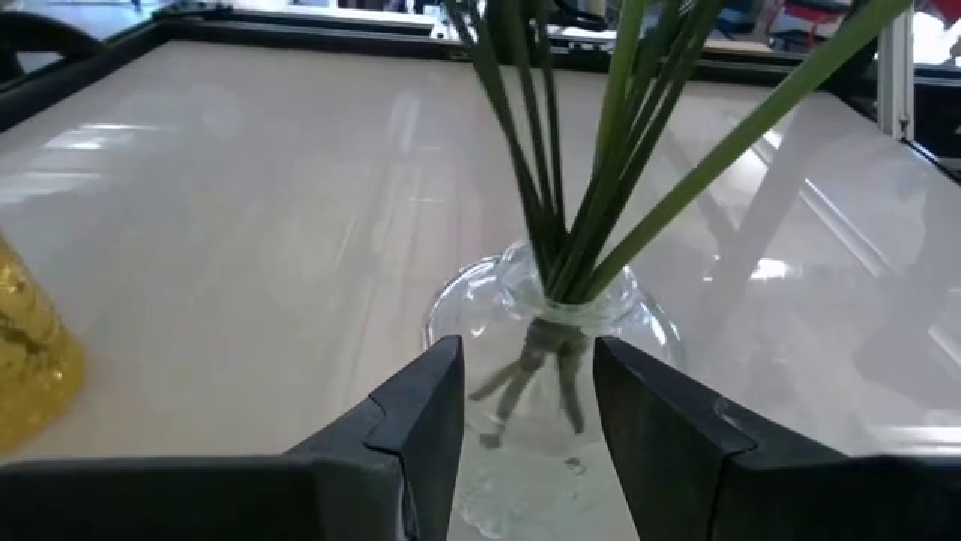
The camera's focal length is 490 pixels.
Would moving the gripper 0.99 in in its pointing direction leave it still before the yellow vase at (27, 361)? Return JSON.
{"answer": true}
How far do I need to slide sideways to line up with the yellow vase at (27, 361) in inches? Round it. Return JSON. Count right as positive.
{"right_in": -7}
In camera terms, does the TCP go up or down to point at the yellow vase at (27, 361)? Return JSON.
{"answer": "down"}
